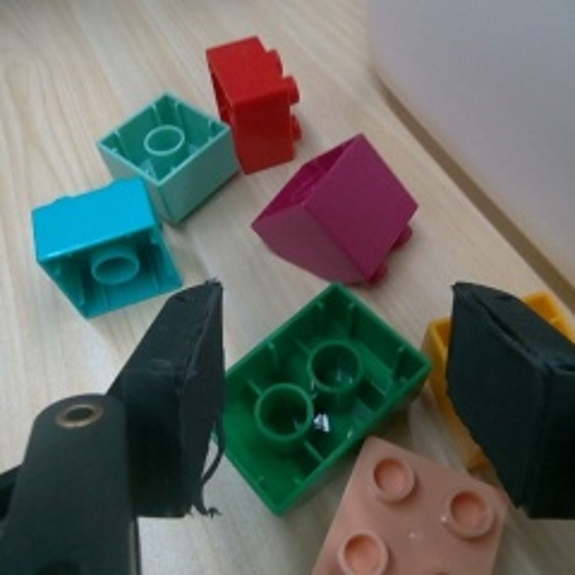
- what is distance of the magenta brick at [331, 221] to the camera
Answer in centimetres.
= 13.9
- Planning a pinch grasp on the magenta brick at [331, 221]: how wide is it, in centimetres?
= 3.8
